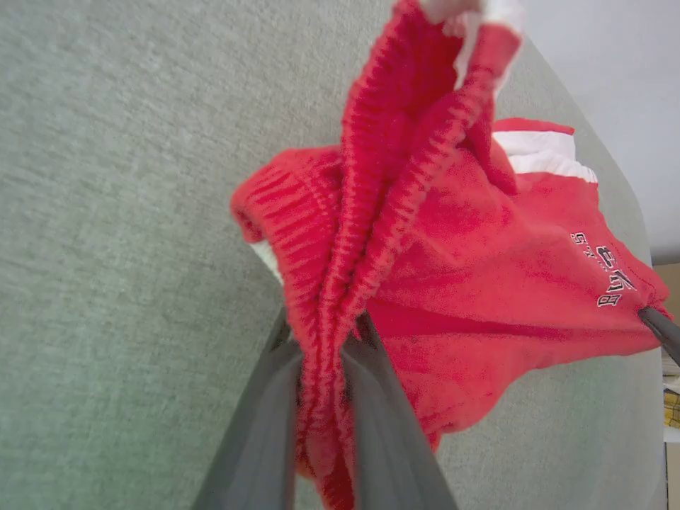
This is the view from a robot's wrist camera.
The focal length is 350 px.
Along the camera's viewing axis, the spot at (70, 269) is 8.9 centimeters out.
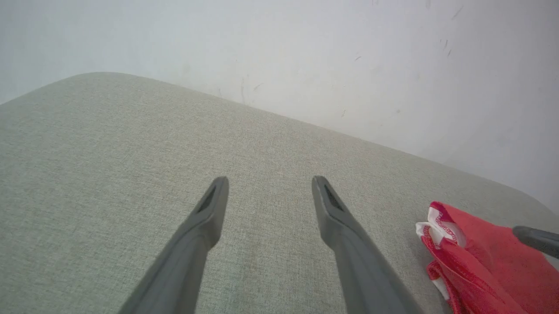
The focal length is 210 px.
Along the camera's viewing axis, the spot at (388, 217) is 24.3 centimeters out.
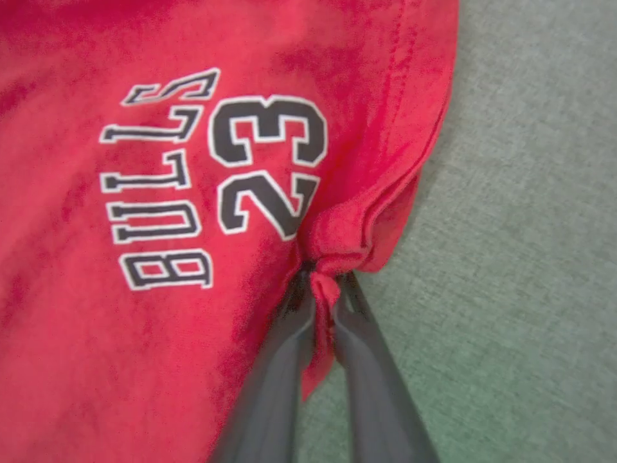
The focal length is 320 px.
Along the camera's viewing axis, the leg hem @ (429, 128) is 9.5 centimeters out.
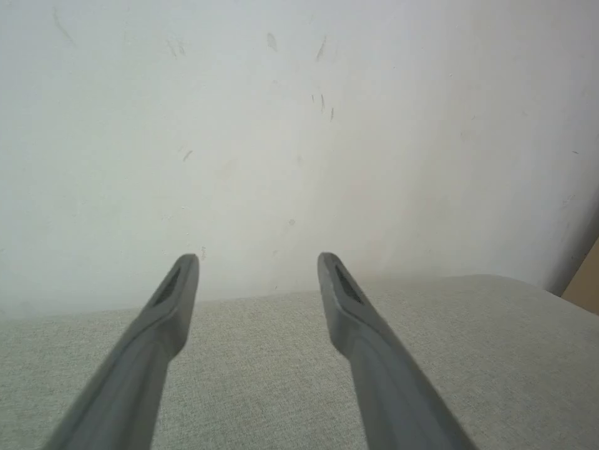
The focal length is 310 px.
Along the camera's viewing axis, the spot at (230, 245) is 41.2 centimeters out.
